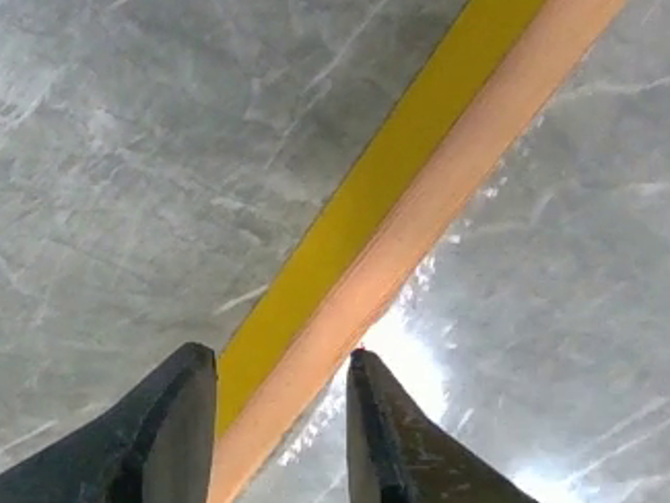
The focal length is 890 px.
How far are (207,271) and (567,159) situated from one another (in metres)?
0.086

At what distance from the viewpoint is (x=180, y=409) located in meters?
0.114

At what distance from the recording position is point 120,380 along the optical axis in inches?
8.28

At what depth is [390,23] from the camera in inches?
6.81

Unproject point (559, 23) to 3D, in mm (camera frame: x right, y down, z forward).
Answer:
(41, -41, 163)

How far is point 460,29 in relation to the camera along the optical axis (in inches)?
6.87

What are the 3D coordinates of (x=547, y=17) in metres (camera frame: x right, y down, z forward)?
(0.038, -0.042, 0.161)

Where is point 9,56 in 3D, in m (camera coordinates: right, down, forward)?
(-0.058, -0.034, 0.156)

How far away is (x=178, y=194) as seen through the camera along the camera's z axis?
0.183 m

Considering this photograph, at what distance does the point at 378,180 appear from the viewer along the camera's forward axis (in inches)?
7.25

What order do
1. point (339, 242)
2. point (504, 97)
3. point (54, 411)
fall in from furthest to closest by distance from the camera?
point (54, 411)
point (339, 242)
point (504, 97)

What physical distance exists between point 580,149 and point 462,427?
0.306 ft

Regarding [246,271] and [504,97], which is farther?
[246,271]

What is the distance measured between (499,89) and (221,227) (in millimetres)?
65

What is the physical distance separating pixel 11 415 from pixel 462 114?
0.413ft

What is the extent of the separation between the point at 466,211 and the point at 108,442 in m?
0.126

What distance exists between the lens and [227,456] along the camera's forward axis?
0.685 ft

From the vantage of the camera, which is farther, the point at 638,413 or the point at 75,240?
the point at 638,413

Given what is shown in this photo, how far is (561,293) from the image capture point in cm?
23.4

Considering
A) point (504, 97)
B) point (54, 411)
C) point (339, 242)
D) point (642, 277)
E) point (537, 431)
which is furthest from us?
point (537, 431)

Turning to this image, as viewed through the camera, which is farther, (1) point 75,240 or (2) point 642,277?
(2) point 642,277

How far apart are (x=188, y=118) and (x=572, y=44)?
0.244 feet

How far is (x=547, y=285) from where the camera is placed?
23.1 centimetres
